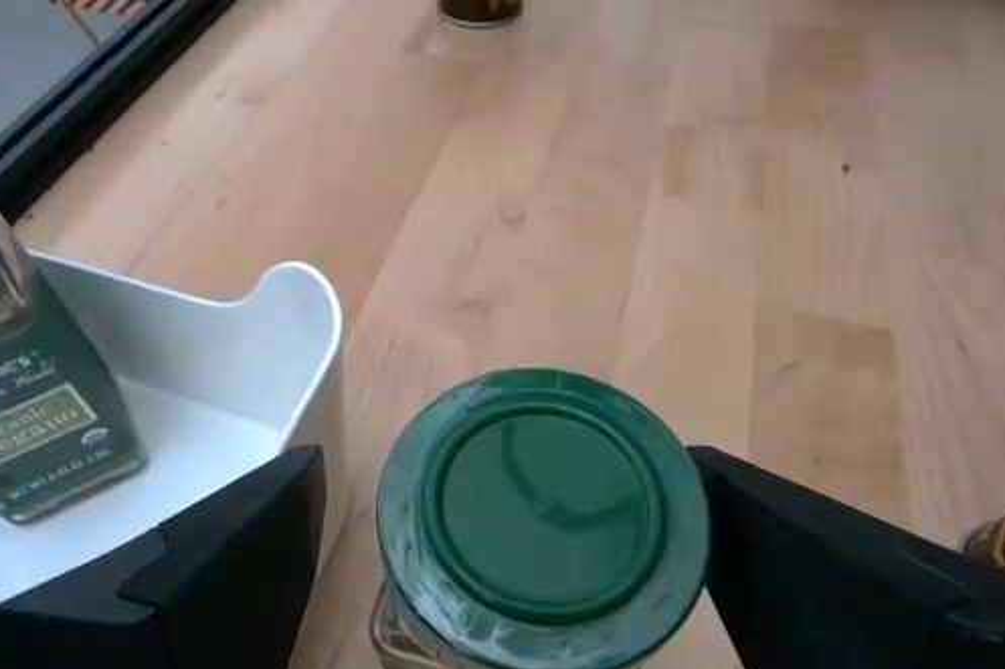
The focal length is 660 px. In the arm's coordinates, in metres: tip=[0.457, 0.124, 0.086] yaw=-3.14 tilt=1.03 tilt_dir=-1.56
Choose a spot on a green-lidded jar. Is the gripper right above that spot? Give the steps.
Green-lidded jar: pixel (540, 542)
Where the gripper would land: (502, 484)
Offset right in the image ~ 0.003 m
Offset up in the image ~ -0.020 m
Image right, in the arm's axes = (cos(yaw), sin(yaw)) = (cos(-3.14), sin(-3.14)) = (-1.000, -0.002)
Image up, in the arm's axes = (-sin(yaw), cos(yaw)) = (0.002, -1.000)
Move = offset right * image right + offset up * image up = 0.003 * (-1.000, -0.002) + (-0.020) * (0.002, -1.000) = (-0.003, 0.020) m
Goal = tip + move = (0.457, 0.124) + (-0.003, 0.020) = (0.454, 0.144) m
Length of the move = sqrt((-0.003)**2 + 0.020**2) = 0.02022 m
Lined up (within 0.02 m)? 0.02022 >= 0.02, so no
